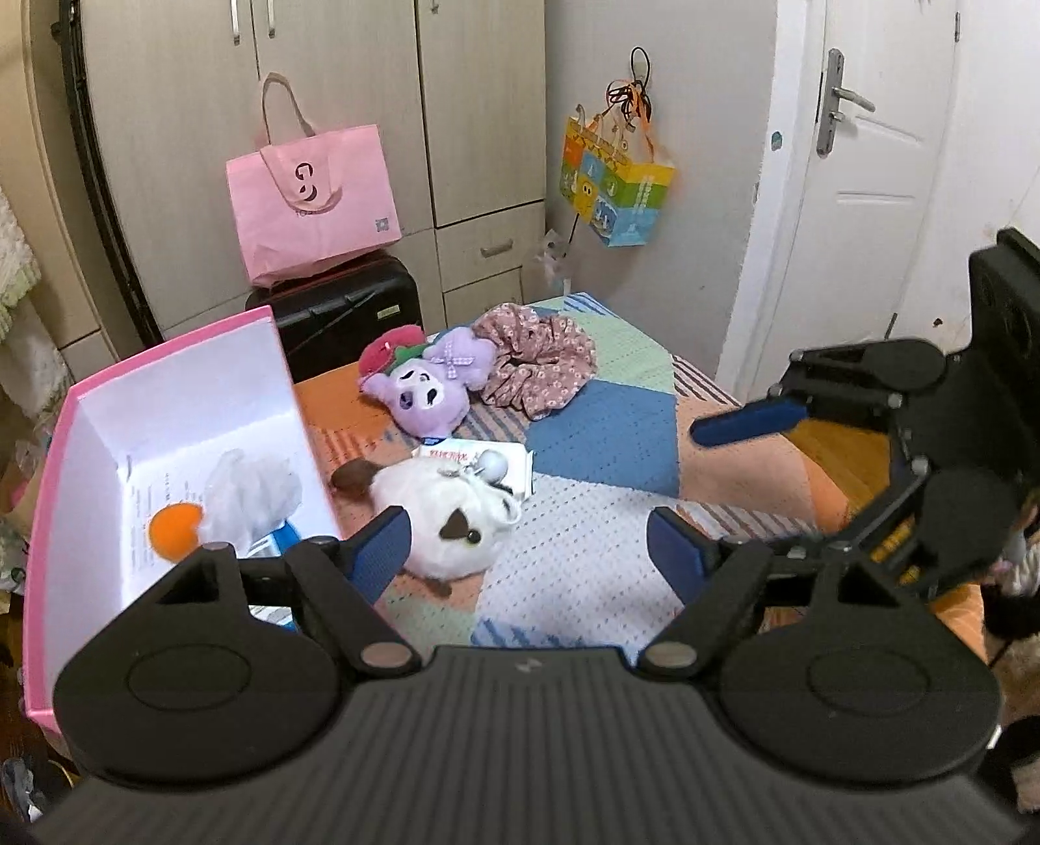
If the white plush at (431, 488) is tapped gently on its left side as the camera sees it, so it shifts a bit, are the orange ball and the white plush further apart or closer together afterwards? further apart
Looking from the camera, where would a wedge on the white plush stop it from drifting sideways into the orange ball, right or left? left
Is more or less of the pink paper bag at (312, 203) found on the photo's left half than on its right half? more
